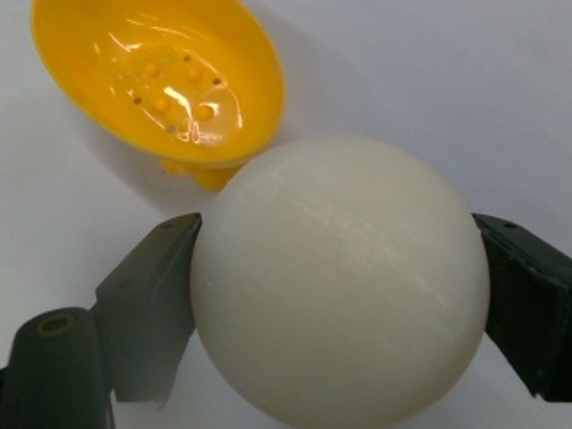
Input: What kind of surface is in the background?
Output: A plain white surface
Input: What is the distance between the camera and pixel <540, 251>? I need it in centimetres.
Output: 7.6 cm.
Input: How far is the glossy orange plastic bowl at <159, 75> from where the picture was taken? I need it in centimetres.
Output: 17.8 cm.
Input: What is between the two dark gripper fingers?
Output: A round, off-white object
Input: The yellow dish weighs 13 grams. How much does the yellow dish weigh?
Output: 13 grams
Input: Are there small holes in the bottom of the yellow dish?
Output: Yes, a few small holes
